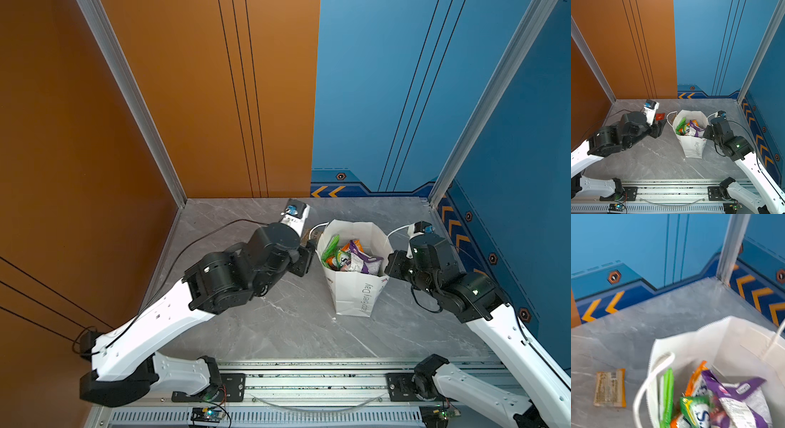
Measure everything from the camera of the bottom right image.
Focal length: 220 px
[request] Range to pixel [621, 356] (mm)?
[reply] 614 mm
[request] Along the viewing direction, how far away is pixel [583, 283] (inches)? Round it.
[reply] 25 in
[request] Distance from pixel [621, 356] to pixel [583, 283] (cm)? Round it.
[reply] 23 cm
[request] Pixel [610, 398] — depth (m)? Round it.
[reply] 0.51 m
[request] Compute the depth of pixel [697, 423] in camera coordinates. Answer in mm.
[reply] 300 mm
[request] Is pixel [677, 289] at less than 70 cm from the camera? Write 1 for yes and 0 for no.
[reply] 0
